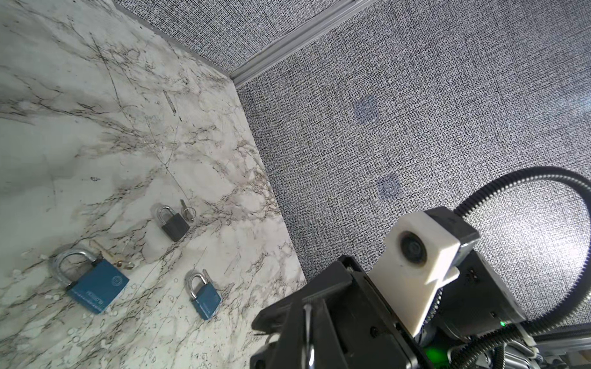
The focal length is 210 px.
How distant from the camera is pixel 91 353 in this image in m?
0.210

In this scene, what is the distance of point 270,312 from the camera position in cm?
13.2

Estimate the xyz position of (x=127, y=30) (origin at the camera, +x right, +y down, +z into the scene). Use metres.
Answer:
(-0.288, -0.246, 0.387)

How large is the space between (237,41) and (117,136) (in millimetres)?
450

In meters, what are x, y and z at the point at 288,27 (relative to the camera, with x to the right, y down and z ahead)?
(-0.020, -0.435, 0.645)

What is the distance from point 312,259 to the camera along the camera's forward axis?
0.738m

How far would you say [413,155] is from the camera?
61.7 centimetres

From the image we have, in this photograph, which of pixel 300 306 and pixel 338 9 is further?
pixel 338 9

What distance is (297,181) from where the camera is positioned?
728 mm

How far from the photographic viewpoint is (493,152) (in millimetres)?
557

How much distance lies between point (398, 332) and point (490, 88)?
693 millimetres

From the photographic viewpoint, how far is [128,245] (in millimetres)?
270

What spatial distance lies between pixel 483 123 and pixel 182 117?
0.744 metres

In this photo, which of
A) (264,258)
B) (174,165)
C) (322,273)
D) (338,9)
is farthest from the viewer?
(338,9)

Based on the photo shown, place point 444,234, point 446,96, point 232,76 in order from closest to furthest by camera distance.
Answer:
point 444,234
point 446,96
point 232,76

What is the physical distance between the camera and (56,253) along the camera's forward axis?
21.5 centimetres

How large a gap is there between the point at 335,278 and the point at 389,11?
2.398 ft

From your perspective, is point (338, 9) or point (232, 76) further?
point (232, 76)

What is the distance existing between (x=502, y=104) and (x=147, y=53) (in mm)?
831

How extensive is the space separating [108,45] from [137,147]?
157 millimetres

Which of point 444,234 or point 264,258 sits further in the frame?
point 264,258

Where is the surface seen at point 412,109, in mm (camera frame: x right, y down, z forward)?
(341, -202, 608)

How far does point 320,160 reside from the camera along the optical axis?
0.700 meters
